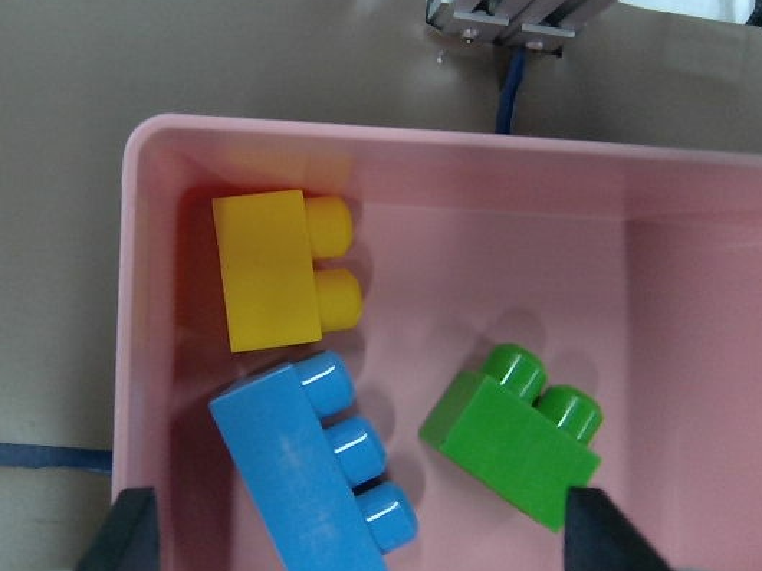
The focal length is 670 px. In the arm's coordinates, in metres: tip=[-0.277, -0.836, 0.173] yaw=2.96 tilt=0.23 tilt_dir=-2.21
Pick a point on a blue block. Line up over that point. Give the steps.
Blue block: at (299, 465)
Where the gripper would land: (319, 424)
Offset right in the picture ~ -0.008 m
Offset up in the picture ~ -0.017 m
Picture right, in the arm's axes = (cos(yaw), sin(yaw)) = (cos(2.96), sin(2.96)) = (-0.984, 0.181)
Picture up, in the arm's axes = (-sin(yaw), cos(yaw)) = (-0.181, -0.984)
Move = offset right * picture right + offset up * picture up = -0.008 * (-0.984, 0.181) + (-0.017) * (-0.181, -0.984) = (0.011, 0.015) m
Goal = tip + move = (-0.277, -0.836) + (0.011, 0.015) = (-0.266, -0.821) m
Distance to move = sqrt(0.011**2 + 0.015**2) = 0.019 m
Lined up already (within 0.02 m)? 0.019 < 0.02, so yes
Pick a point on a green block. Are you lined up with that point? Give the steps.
Green block: at (519, 439)
Where the gripper would land: (319, 424)
Offset right in the picture ~ 0.086 m
Offset up in the picture ~ -0.010 m
Picture right, in the arm's axes = (cos(yaw), sin(yaw)) = (cos(2.96), sin(2.96)) = (-0.984, 0.181)
Picture up, in the arm's axes = (-sin(yaw), cos(yaw)) = (-0.181, -0.984)
Move = offset right * picture right + offset up * picture up = 0.086 * (-0.984, 0.181) + (-0.010) * (-0.181, -0.984) = (-0.083, 0.025) m
Goal = tip + move = (-0.277, -0.836) + (-0.083, 0.025) = (-0.360, -0.811) m
Distance to move = sqrt((-0.083)**2 + 0.025**2) = 0.087 m
Lined up (within 0.02 m)? 0.087 >= 0.02, so no
